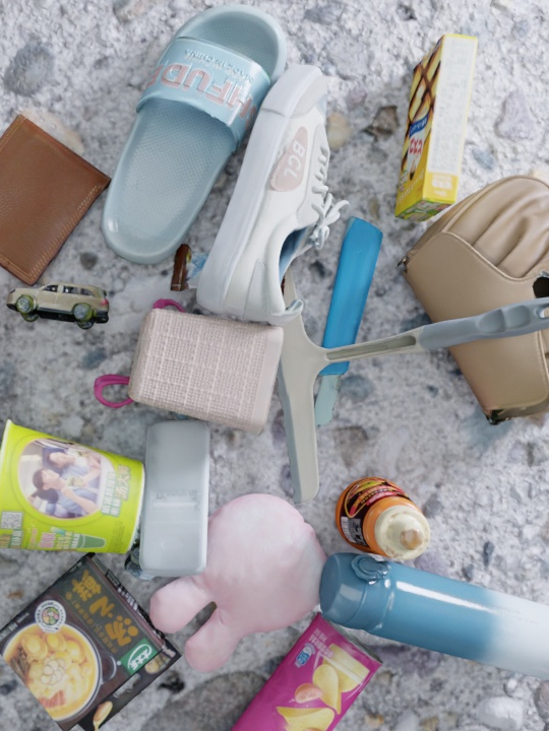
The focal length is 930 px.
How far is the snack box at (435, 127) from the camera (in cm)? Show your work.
Opposite edges: (448, 33), (424, 221)
True size parallel to the image plane ≈ 16.3 cm
Size in the image = √((448 - 424)² + (221 - 33)²) = 190 px
Depth = focal length × true size / size in the image = 930 × 16.3 / 190 = 79.8 cm
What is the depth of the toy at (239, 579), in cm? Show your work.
Opposite edges: (159, 630), (296, 509)
True size parallel to the image plane ≈ 15.9 cm
Size in the image = √((296 - 159)² + (630 - 509)²) = 183 px
Depth = focal length × true size / size in the image = 930 × 15.9 / 183 = 80.8 cm
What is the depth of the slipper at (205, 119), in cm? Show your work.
Opposite edges: (256, 8), (112, 250)
True size parallel to the image plane ≈ 24.3 cm
Size in the image = √((256 - 112)² + (250 - 8)²) = 282 px
Depth = focal length × true size / size in the image = 930 × 24.3 / 282 = 80.1 cm
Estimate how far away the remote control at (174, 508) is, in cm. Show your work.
Opposite edges: (177, 421), (171, 577)
True size parallel to the image plane ≈ 13.2 cm
Size in the image = √((177 - 171)² + (577 - 421)²) = 156 px
Depth = focal length × true size / size in the image = 930 × 13.2 / 156 = 78.7 cm
